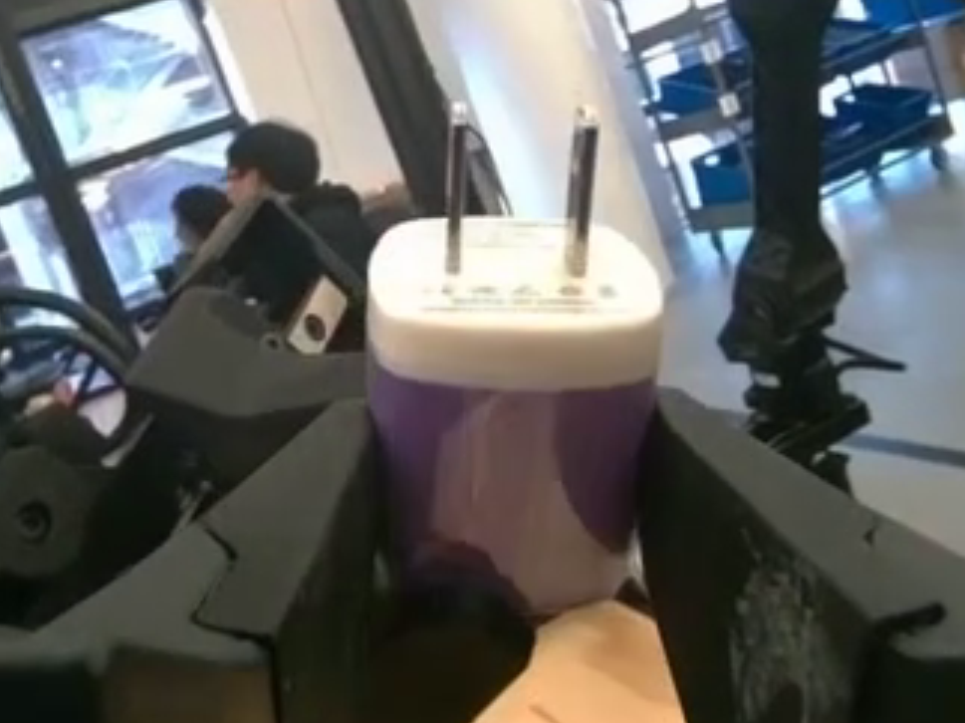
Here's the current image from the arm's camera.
Operator: How long is the purple charger, as best you can tell?
Robot: around 0.039 metres
Operator: Would the purple charger go between two walls 0.05 metres apart?
Robot: yep
